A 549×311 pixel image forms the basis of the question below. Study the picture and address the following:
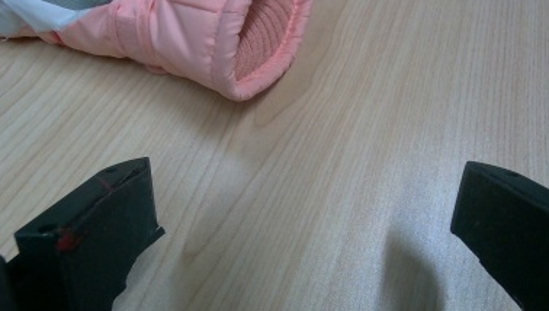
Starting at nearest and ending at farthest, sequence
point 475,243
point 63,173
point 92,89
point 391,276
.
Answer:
point 475,243 < point 391,276 < point 63,173 < point 92,89

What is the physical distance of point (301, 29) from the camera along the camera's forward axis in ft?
0.50

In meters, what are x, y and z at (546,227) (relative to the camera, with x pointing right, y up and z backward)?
(0.054, -0.014, -0.061)

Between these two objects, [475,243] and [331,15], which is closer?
[475,243]

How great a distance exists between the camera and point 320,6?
17.8 centimetres

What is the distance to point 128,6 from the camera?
126 millimetres

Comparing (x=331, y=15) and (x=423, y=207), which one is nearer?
(x=423, y=207)

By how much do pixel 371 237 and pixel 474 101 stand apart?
8.4 centimetres

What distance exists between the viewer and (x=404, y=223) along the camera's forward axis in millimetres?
112

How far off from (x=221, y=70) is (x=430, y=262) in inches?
3.91

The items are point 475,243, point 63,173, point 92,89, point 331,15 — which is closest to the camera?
point 475,243

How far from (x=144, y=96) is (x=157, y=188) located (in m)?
0.05

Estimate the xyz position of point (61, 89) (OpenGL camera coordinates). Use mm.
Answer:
(-100, 31, -148)

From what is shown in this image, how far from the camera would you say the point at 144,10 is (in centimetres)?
12.3

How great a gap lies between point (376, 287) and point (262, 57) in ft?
0.35

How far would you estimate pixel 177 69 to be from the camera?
12.9 cm

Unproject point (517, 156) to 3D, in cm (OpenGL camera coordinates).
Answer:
(9.8, 0.0, -12.6)

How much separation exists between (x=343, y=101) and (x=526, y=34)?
0.362ft

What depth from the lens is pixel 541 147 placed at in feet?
0.42

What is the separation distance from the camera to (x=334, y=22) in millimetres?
170

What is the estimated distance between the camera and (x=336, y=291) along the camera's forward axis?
10.0 centimetres

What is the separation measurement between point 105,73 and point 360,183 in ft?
0.43

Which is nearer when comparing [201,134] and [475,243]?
[475,243]
